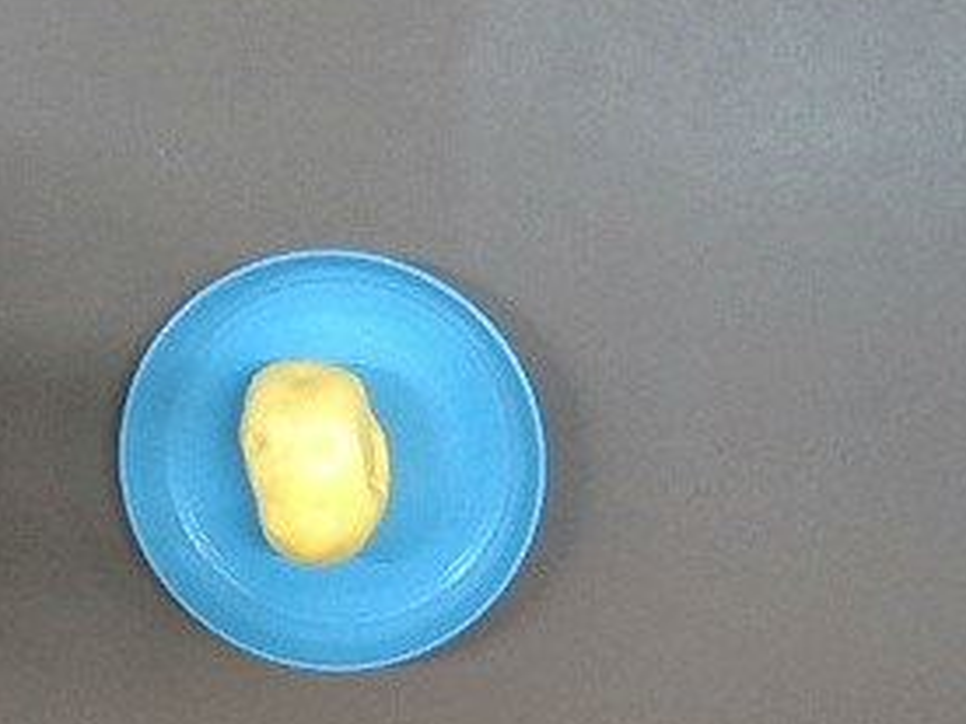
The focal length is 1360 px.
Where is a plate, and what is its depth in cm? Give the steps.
Location: (453, 400)
Opposite edges: (120, 459), (544, 459)
Size in pixels = 544 - 120 = 424 px
Physical size ≈ 19.9 cm
Distance from the camera = focal length · physical size / size in pixels = 1360 · 19.9 / 424 = 63.8 cm
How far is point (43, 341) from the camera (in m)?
0.65
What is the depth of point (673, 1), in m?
0.61
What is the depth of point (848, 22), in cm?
60.4
